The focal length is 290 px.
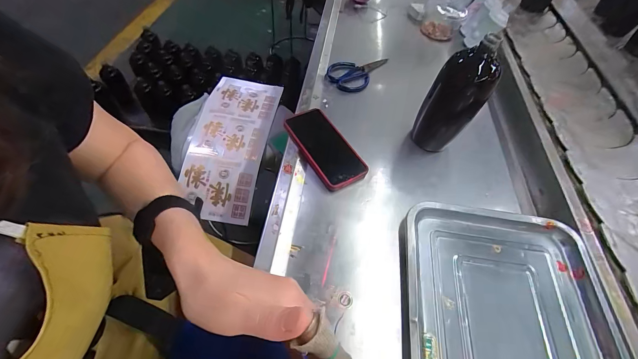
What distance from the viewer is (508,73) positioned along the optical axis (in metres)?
0.67

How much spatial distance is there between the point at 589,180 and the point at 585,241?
15.4 cm

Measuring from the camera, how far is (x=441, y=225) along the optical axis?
438 mm

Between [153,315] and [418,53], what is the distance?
1030 mm

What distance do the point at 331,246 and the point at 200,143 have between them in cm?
58.2

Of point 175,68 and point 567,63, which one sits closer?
point 567,63

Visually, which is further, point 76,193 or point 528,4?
point 528,4

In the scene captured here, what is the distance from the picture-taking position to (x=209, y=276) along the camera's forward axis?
22.3cm

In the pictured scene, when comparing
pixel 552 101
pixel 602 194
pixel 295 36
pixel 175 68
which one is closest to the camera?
pixel 602 194

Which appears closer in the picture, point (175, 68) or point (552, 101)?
point (552, 101)

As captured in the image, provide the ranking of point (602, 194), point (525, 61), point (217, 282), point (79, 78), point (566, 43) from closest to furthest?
point (217, 282)
point (79, 78)
point (602, 194)
point (525, 61)
point (566, 43)

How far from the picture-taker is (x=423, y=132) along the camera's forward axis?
0.55 meters

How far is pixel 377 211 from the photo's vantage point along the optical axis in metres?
0.45

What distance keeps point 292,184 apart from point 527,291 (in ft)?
1.23

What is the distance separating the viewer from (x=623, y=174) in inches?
20.76

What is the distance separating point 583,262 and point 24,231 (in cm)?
61.9

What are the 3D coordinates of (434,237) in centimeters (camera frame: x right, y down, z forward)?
(17.4, 8.7, 43.0)

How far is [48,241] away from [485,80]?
53.1 centimetres

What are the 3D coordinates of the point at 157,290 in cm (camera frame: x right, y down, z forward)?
(-16.5, 11.3, 29.1)

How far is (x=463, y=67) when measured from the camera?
0.44 metres

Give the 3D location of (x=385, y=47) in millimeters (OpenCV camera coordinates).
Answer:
(238, -471, 1021)

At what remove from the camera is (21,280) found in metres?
0.19

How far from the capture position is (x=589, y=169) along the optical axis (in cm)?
53.3
